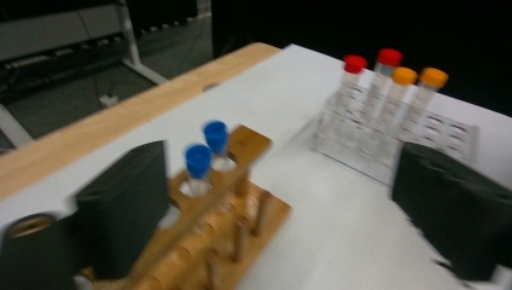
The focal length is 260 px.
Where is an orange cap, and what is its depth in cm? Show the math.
Pixel: (432, 76)
Edges: (422, 72), (444, 81)
Size in the image = sqrt((444 - 422)^2 + (81 - 72)^2) = 24 px
True size: about 2.3 cm
Distance from the camera = focal length * true size / size in the image = 260 * 2.3 / 24 = 24.9 cm
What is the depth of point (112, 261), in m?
0.07
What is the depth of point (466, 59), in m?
0.80
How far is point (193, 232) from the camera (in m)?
0.23
